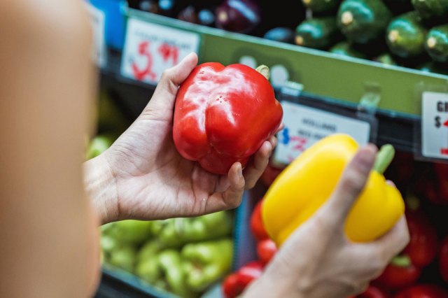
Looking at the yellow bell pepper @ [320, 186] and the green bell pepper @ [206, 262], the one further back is the green bell pepper.
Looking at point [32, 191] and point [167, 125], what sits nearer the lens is point [32, 191].
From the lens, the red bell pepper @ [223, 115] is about 75.1 cm away.
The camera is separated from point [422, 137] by 82.4 cm.
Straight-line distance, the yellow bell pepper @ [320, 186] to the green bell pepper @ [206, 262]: 36.2 cm.
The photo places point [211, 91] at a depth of 77.2 cm.
